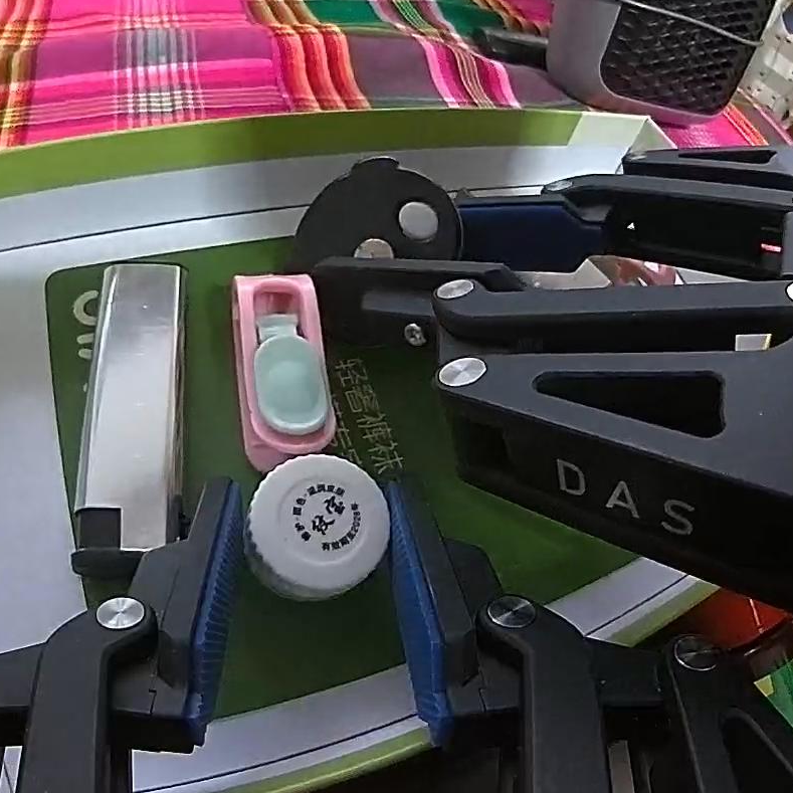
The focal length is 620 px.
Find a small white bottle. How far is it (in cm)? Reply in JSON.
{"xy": [318, 529], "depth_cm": 11.0}
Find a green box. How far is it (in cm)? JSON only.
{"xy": [150, 155], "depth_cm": 15.3}
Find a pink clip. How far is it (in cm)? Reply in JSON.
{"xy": [280, 371], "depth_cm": 12.7}
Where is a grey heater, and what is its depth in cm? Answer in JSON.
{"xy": [662, 4], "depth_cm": 20.7}
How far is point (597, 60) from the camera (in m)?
0.232
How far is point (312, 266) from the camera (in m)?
0.157
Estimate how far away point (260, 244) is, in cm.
17.4
